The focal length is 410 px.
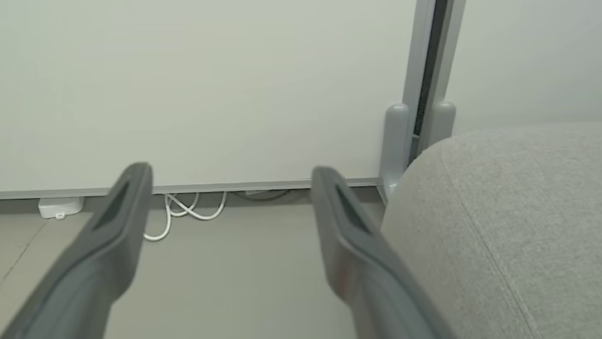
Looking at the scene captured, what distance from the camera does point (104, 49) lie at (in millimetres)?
641

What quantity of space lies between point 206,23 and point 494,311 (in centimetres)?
55.2

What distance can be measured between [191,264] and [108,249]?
71.6 cm

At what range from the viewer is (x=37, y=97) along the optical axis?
677 millimetres

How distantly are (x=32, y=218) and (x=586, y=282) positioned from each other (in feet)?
3.146

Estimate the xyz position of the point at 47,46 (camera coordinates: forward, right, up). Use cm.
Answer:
(62.7, -43.1, 21.1)

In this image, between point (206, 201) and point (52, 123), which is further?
point (206, 201)

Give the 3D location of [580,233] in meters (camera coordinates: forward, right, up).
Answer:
(0.324, 0.201, -0.046)

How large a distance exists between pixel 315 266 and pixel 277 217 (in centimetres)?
15.0

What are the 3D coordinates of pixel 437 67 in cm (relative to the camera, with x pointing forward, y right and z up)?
(72.5, 22.8, 17.4)

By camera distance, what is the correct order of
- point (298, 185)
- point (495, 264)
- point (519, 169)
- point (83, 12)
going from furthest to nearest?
point (298, 185) → point (83, 12) → point (519, 169) → point (495, 264)

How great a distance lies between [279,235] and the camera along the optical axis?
0.819 meters

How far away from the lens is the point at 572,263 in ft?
0.994

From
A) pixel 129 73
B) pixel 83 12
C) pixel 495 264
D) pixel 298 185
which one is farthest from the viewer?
pixel 298 185

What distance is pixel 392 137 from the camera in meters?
0.793

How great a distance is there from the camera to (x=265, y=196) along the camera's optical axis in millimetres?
917

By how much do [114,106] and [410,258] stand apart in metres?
0.567

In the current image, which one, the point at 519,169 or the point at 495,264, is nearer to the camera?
the point at 495,264

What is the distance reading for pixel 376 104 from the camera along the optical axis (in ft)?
2.474

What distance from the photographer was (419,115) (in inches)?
31.29

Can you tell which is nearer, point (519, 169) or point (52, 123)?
point (519, 169)

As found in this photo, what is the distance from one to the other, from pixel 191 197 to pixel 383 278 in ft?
2.864

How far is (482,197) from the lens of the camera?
1.256 ft
